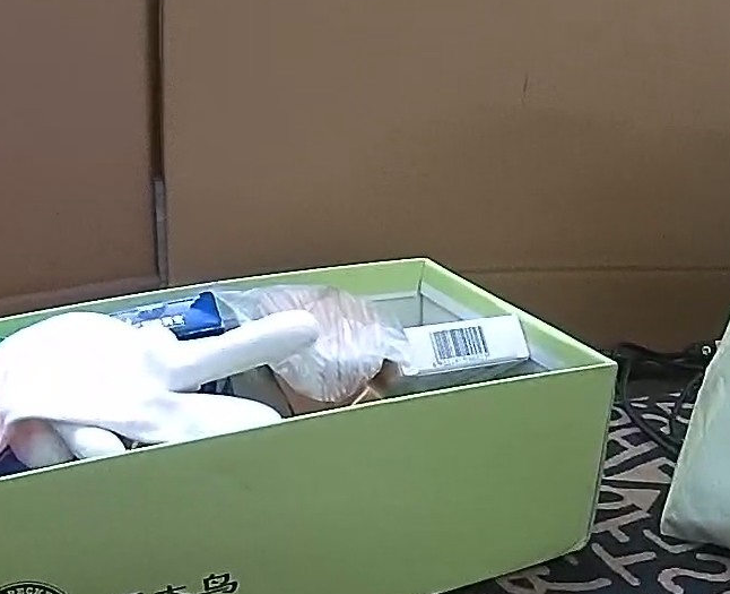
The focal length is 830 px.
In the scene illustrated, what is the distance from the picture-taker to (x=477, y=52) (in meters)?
0.489

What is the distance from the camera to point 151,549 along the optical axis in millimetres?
240

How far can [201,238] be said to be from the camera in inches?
17.84

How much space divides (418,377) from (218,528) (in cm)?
11.2

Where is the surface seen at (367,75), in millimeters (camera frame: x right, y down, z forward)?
(2, -126, 467)

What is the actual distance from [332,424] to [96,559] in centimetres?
8.3

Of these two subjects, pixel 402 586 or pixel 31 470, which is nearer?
pixel 31 470

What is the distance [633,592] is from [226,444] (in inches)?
7.33

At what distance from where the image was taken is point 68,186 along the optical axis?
419mm

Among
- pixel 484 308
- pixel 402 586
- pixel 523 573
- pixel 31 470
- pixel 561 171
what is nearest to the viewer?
pixel 31 470

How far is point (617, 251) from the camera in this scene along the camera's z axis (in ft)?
1.862

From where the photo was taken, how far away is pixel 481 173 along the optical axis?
51.2 centimetres

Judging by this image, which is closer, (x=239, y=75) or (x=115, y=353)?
(x=115, y=353)

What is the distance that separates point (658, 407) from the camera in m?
0.522

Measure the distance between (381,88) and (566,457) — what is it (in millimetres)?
247

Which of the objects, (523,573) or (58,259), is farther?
(58,259)

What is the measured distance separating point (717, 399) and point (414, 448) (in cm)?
16.8

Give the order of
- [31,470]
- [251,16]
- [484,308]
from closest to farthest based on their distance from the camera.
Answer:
[31,470] < [484,308] < [251,16]

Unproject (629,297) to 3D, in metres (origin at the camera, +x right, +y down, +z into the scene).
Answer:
(0.188, -0.005, 0.583)

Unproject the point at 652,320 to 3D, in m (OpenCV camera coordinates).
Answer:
(0.211, 0.011, 0.598)

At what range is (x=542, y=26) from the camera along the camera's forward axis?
50.2cm

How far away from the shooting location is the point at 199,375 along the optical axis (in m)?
0.270

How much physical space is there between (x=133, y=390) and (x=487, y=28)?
334 mm
